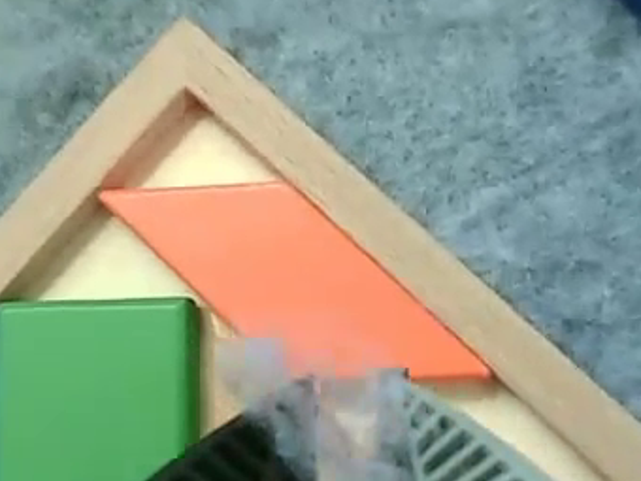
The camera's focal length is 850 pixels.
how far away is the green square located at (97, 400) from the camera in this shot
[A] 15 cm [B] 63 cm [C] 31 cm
A

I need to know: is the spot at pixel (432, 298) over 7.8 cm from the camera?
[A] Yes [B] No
A

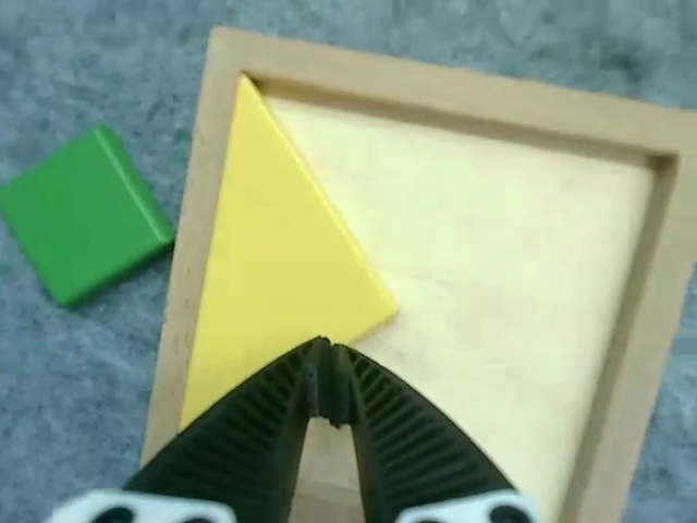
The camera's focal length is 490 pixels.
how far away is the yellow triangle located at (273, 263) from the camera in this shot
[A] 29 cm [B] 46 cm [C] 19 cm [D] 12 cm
D

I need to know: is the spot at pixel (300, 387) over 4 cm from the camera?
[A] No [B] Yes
B

